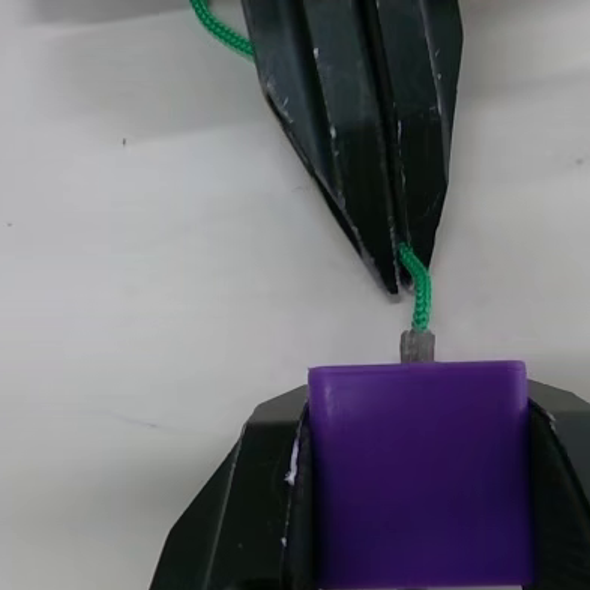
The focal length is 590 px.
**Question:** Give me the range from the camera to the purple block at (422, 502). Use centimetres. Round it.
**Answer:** About 8 cm.

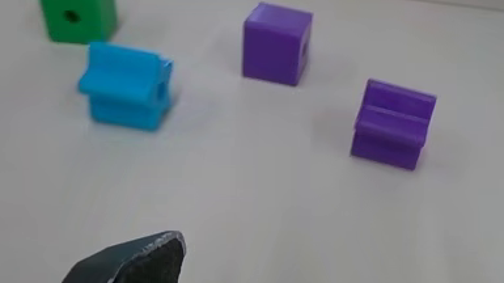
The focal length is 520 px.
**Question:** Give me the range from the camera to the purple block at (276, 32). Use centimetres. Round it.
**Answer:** About 24 cm.

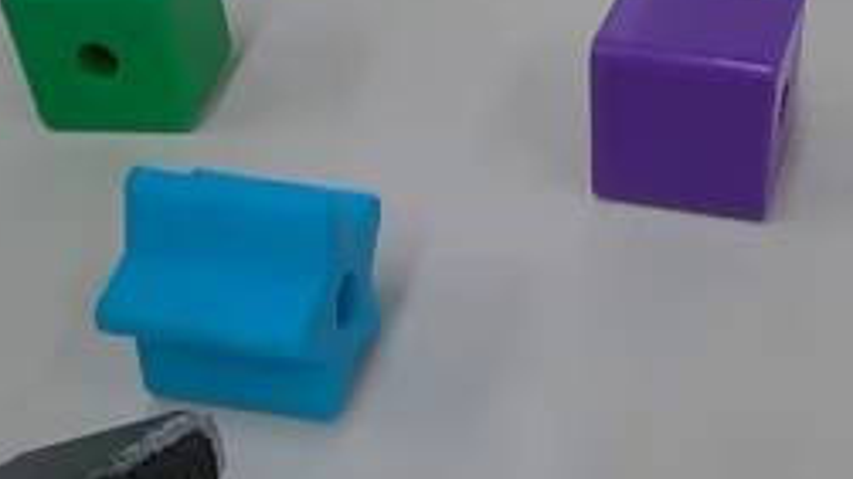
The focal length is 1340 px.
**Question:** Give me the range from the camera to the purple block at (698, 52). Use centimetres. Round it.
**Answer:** About 20 cm.

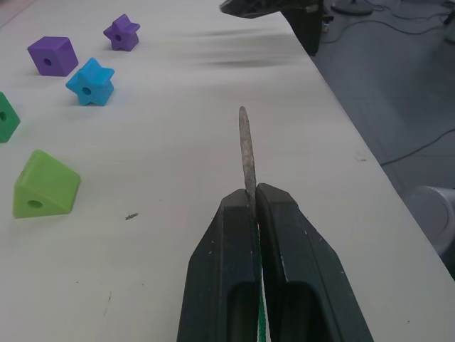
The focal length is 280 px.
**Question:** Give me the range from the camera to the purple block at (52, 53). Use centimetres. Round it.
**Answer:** About 26 cm.

